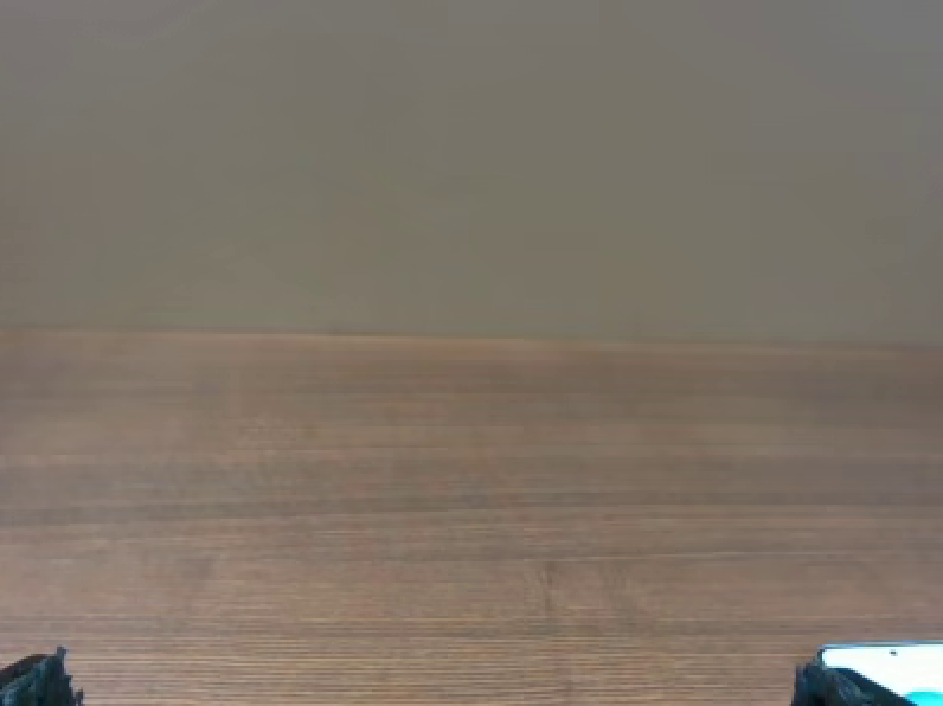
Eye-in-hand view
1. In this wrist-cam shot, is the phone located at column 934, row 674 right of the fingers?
Yes
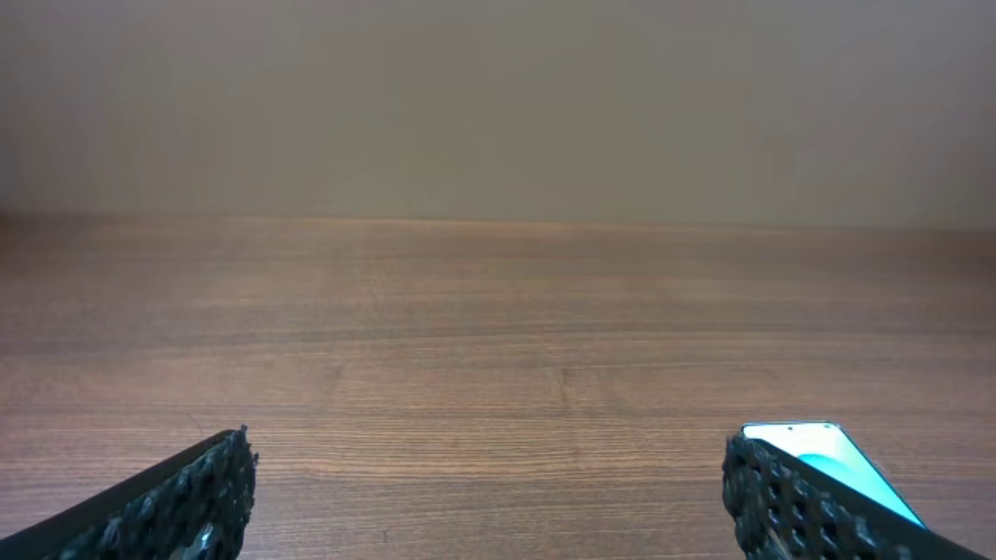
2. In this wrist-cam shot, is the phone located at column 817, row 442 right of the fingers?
Yes
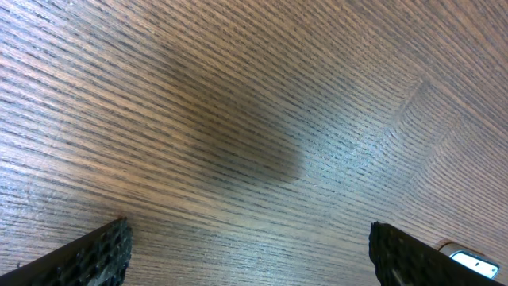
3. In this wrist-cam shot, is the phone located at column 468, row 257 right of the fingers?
Yes
